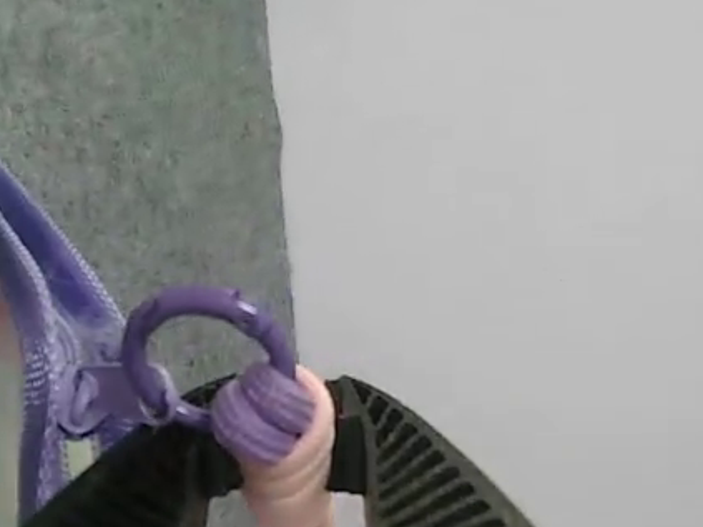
- Has the spot at pixel (419, 160) got more than 40 cm of space between it and the camera?
= Yep.
- Along the viewing direction, how far away is the spot at pixel (619, 143) in centimeters? Number only.
= 44.7
- Determine the distance from the spot at pixel (457, 220) to the spot at pixel (675, 315). In centimeters, please. Number only.
= 13.7
